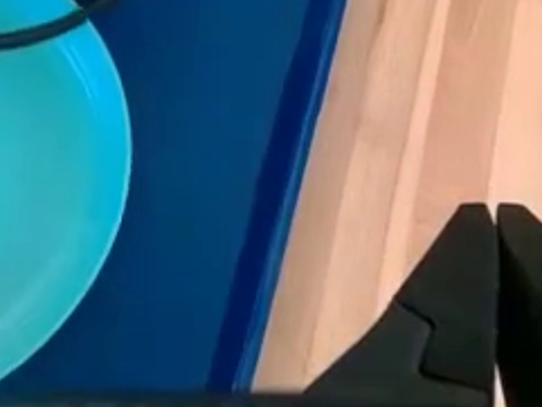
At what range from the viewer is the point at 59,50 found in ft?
1.33

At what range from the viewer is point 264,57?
443 mm

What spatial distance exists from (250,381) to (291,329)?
41mm

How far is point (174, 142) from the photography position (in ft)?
1.41

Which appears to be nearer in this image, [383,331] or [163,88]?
[383,331]

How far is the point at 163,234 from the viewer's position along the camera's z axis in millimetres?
424

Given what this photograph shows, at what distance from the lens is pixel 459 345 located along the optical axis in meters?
0.06

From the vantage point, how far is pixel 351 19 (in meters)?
0.46

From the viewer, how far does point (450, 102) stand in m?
0.46

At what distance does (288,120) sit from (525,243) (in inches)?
13.74

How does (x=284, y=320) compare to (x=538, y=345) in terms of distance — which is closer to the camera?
(x=538, y=345)

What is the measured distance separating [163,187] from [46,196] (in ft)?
0.19

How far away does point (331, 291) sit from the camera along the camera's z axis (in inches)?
17.25

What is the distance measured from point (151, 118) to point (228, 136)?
0.142 ft

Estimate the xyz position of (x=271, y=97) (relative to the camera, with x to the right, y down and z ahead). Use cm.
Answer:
(0.1, -6.3, 44.0)

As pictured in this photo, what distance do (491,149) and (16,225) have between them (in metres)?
0.28

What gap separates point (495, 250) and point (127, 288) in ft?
1.15

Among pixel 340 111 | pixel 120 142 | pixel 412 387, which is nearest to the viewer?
pixel 412 387

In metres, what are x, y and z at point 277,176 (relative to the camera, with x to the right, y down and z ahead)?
(0.005, -0.016, 0.423)

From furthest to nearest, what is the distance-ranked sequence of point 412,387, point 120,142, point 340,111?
point 340,111 → point 120,142 → point 412,387

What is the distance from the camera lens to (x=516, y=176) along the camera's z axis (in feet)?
1.51

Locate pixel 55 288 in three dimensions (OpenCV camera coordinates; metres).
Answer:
(-0.103, 0.041, 0.392)

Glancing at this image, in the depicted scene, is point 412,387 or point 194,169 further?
point 194,169
